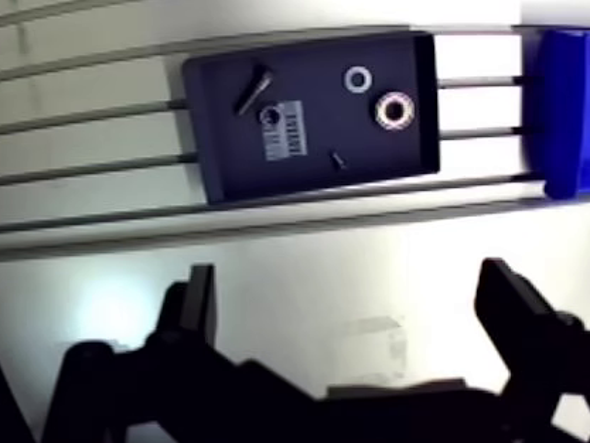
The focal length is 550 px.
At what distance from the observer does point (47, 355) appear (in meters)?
0.539

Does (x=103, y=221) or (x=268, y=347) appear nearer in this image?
(x=103, y=221)

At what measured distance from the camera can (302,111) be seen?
0.462m

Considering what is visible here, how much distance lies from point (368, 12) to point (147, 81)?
19.8 centimetres

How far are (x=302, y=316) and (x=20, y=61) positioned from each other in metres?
0.368

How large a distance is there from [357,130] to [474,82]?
0.124m

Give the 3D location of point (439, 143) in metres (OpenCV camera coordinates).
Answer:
(0.128, -0.068, 0.465)

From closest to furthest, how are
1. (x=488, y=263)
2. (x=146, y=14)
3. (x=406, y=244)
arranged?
(x=488, y=263) → (x=146, y=14) → (x=406, y=244)

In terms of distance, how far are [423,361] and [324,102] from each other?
0.321 metres

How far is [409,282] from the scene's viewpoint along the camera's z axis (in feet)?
1.804

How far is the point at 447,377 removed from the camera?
61.5 centimetres

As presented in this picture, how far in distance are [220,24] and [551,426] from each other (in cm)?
41.1

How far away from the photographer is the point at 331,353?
1.895 ft

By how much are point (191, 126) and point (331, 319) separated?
250 mm

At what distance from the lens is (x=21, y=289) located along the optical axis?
50.0cm

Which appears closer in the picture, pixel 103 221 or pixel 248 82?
pixel 248 82

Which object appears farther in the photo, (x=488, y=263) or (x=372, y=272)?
(x=372, y=272)

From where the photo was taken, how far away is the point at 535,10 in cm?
44.7

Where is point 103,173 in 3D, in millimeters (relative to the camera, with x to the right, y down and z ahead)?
(-174, -44, 473)

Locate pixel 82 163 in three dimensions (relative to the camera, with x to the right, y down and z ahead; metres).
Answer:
(-0.192, -0.053, 0.466)

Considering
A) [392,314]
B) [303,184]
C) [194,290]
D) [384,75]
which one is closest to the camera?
[194,290]

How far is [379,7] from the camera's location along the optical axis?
0.436 meters

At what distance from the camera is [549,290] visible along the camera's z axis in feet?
1.891
